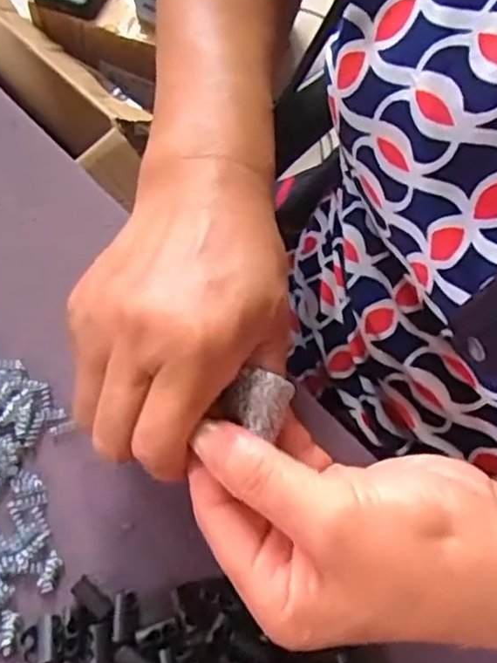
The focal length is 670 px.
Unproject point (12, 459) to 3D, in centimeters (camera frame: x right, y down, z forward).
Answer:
(-10.5, 5.6, 30.4)

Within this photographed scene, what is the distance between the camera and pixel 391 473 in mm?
238

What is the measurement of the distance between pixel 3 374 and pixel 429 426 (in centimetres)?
20.1

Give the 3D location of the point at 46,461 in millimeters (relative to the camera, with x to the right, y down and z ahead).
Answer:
(-91, 57, 306)

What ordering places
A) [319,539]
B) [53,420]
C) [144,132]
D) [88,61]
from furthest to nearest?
[88,61]
[144,132]
[53,420]
[319,539]

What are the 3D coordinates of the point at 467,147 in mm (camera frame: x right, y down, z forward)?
(74, -62, 224)

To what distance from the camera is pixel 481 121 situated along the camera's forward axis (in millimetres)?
215

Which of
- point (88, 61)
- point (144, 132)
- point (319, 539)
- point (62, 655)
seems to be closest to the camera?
point (319, 539)

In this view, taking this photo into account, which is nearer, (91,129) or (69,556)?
(69,556)

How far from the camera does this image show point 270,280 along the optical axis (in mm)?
257

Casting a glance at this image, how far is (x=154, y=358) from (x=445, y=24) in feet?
0.494

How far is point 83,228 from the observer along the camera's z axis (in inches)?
13.46

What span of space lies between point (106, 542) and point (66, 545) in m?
0.017

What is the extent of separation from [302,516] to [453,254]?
107mm

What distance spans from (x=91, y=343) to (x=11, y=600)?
0.396 ft

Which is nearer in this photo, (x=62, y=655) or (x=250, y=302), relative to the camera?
(x=250, y=302)

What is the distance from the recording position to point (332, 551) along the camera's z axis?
0.212 metres

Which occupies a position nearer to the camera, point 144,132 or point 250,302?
point 250,302

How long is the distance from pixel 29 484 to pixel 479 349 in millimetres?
199

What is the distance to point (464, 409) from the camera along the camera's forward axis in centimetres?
30.0

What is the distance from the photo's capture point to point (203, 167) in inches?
10.53

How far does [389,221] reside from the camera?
27.1cm

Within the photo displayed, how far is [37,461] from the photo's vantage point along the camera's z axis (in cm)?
30.6
